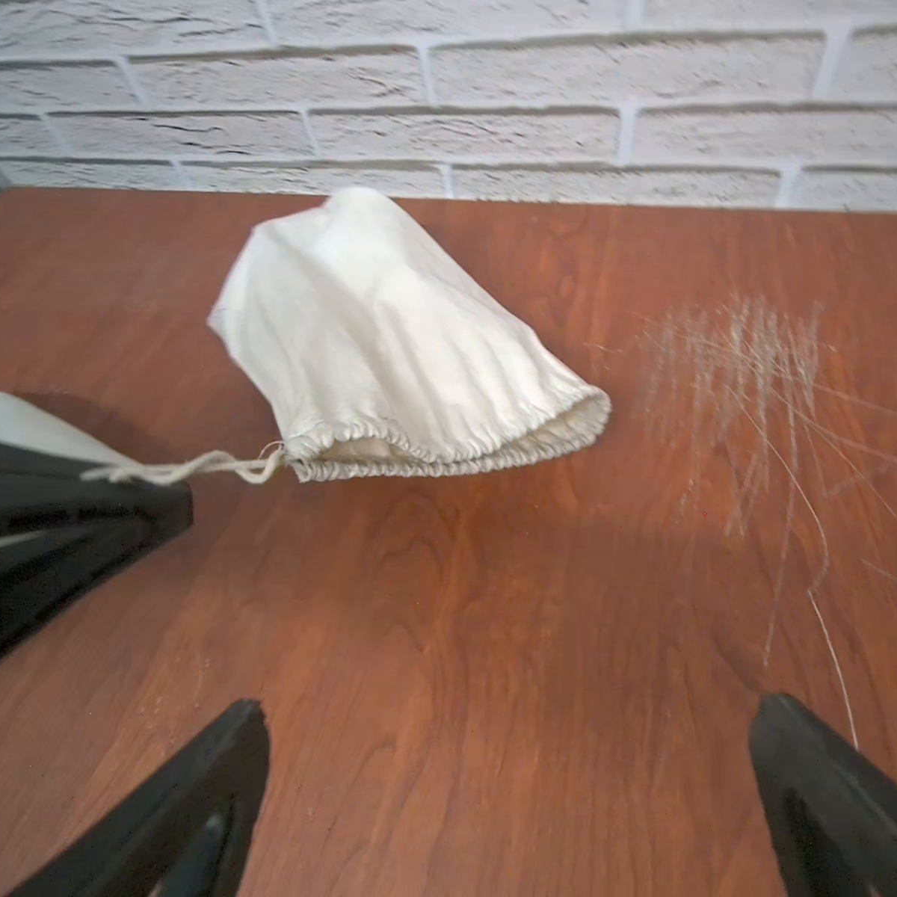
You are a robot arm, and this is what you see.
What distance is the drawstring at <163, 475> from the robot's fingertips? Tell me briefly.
The drawstring at <163, 475> is located 15.5 centimeters from the end effector's fingertips.
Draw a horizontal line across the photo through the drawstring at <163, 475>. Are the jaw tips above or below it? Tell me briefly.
The jaw tips appear below the drawstring at <163, 475> in the photo.
